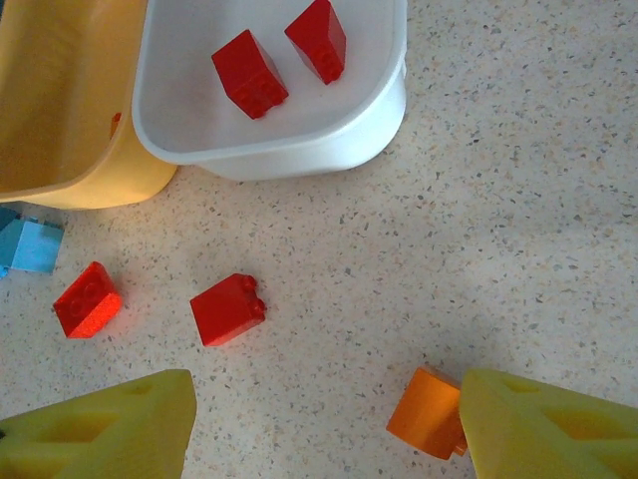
### Would a small rightward step of the gripper, as seen by the wrist camera, shrink its side-to-side gap to the orange lego at pixel column 426, row 421?
yes

### If someone said the camera shows the orange lego at pixel column 426, row 421 on the gripper's right, would you agree or disagree?
agree

